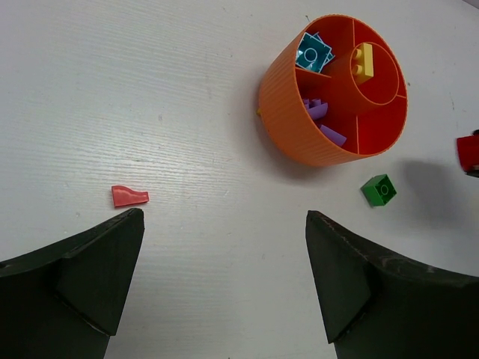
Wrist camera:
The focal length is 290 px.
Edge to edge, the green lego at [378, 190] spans 39 mm.
